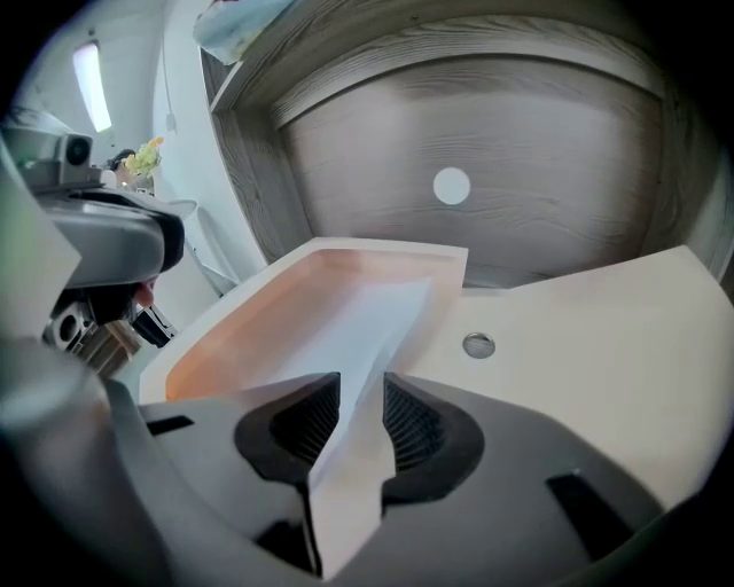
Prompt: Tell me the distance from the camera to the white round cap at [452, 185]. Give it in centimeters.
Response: About 20.2 cm.

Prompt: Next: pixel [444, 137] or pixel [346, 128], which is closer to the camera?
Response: Pixel [444, 137].

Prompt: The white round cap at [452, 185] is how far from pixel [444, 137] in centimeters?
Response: About 6.5 cm.

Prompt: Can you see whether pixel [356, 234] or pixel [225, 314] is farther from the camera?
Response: Pixel [356, 234].

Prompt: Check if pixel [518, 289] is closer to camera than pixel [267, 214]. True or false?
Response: True.

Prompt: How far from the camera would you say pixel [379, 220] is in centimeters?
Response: About 29.5 cm.

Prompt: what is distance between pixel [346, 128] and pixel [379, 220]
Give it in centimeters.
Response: About 16.2 cm.

